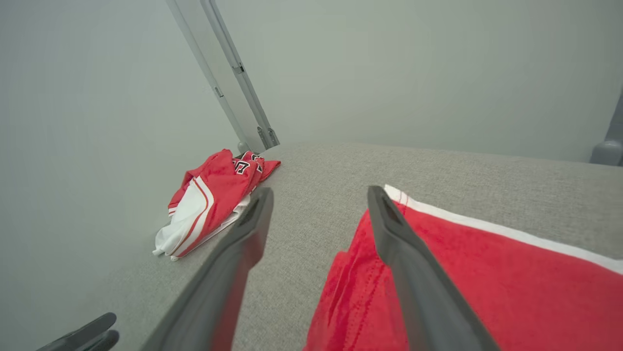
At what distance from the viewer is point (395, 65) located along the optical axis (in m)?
0.56

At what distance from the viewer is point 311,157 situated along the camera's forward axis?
0.42 metres

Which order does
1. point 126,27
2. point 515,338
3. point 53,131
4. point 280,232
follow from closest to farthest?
point 515,338
point 280,232
point 53,131
point 126,27

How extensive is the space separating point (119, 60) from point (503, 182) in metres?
0.90

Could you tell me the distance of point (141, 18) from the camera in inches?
26.68

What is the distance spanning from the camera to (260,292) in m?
0.23

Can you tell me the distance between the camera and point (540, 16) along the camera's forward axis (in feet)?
1.19

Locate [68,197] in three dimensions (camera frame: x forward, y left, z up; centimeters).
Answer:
(60.4, 63.5, -6.0)

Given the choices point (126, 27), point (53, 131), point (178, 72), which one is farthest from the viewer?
point (178, 72)

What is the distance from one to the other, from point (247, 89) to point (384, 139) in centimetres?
58.5

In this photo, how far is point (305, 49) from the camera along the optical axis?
69.1cm

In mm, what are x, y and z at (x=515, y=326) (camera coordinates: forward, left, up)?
(143, -127, -94)

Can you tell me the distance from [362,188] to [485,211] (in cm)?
12.6

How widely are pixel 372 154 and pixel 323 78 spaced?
1.394ft

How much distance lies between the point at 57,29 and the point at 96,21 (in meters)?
0.09

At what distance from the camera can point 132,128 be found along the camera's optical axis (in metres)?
0.70

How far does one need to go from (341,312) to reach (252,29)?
2.770 feet

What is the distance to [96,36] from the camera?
608mm

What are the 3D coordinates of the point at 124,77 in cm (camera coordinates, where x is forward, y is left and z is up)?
(66.7, 53.1, 27.6)

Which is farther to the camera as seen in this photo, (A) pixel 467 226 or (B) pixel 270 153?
(B) pixel 270 153

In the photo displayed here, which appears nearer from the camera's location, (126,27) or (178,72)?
(126,27)

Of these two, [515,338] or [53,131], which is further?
[53,131]

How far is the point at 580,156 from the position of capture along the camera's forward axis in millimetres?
431
